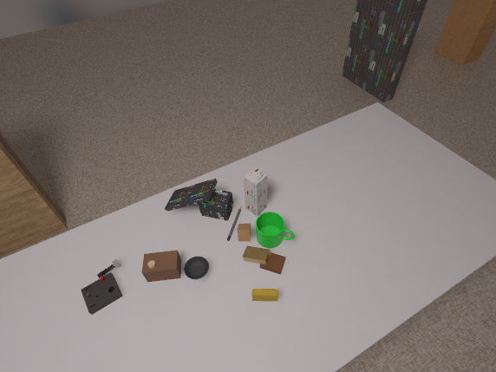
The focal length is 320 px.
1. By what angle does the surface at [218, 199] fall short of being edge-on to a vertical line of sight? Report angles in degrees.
90 degrees
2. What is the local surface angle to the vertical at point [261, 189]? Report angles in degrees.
0 degrees
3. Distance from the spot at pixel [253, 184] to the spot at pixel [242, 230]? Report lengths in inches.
5.9 in
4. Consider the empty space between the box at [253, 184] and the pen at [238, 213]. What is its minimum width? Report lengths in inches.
0.6 in
